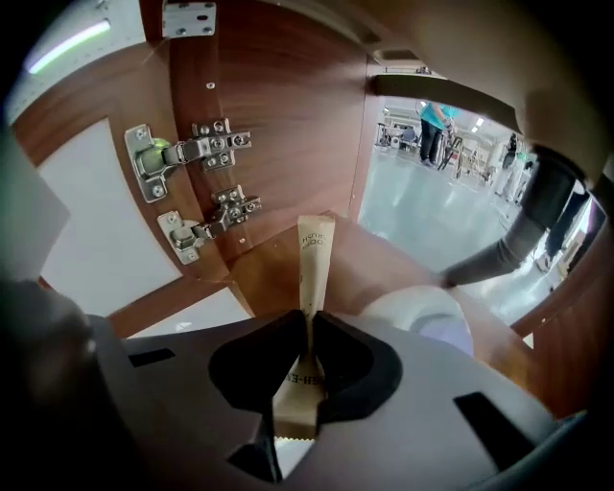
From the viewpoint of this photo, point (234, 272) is seven inches away.
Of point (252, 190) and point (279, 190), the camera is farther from point (279, 190).
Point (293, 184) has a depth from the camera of eight inches.
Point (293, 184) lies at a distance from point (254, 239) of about four inches.
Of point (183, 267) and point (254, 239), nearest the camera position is point (183, 267).
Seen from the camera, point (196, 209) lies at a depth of five inches.
